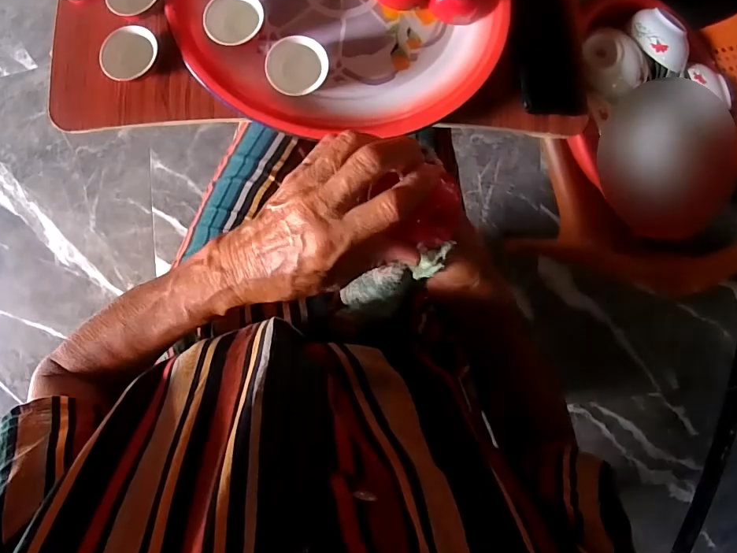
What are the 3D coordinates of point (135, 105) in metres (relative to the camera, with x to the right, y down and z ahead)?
(-0.227, -0.177, 0.424)

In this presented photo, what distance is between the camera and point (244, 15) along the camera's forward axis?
415 mm

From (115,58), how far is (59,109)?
86 mm

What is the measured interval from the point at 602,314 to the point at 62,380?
1139 mm

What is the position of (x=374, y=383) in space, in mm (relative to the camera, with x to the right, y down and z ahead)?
(4, 68, 305)

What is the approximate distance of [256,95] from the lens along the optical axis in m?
0.424

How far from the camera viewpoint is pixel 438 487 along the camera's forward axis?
23.2 cm

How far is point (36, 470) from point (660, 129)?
31.03 inches

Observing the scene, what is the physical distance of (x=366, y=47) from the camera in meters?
0.451

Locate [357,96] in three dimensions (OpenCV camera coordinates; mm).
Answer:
(-7, -176, 452)

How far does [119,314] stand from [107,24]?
321 mm

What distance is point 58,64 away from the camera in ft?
1.328

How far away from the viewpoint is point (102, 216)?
883mm

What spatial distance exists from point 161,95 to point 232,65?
0.079 metres

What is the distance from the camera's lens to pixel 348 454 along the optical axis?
0.236m

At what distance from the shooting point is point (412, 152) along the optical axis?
0.271 m

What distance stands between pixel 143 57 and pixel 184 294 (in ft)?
0.849

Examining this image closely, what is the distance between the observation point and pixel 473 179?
0.513 metres
